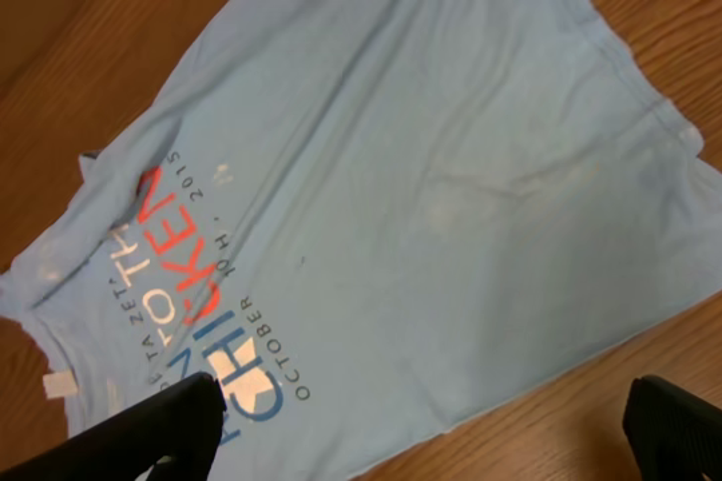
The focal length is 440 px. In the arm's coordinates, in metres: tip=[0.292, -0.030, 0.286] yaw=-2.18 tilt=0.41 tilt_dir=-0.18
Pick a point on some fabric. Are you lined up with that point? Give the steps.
Fabric: pixel (405, 205)
Going straight down, the gripper lands at: (484, 261)
Gap right in the image ≈ -0.072 m
Gap up in the image ≈ 0.050 m
Image right, in the arm's axes = (cos(yaw), sin(yaw)) = (cos(-2.18), sin(-2.18)) = (-0.572, -0.820)
Image up, in the arm's axes = (-sin(yaw), cos(yaw)) = (0.820, -0.572)
Move = gap right × image right + gap up × image up = -0.072 × (-0.572, -0.820) + 0.050 × (0.820, -0.572) = (0.082, 0.030) m
New position = tip + move = (0.292, -0.030) + (0.082, 0.030) = (0.374, 0.000) m
Distance to move = √(0.082² + 0.030²) = 0.087 m
Lined up (within 0.02 m)? 0.087 ≥ 0.02, so no
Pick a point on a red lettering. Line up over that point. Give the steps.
Red lettering: pixel (174, 239)
Going straight down, the gripper lands at: (484, 261)
Gap right in the image ≈ -0.318 m
Gap up in the image ≈ 0.014 m
Image right, in the arm's axes = (cos(yaw), sin(yaw)) = (cos(-2.18), sin(-2.18)) = (-0.572, -0.820)
Image up, in the arm's axes = (-sin(yaw), cos(yaw)) = (0.820, -0.572)
Move = gap right × image right + gap up × image up = -0.318 × (-0.572, -0.820) + 0.014 × (0.820, -0.572) = (0.193, 0.253) m
New position = tip + move = (0.292, -0.030) + (0.193, 0.253) = (0.485, 0.223) m
Distance to move = √(0.193² + 0.253²) = 0.318 m
Lined up before moving (within 0.02 m)? 0.318 ≥ 0.02, so no
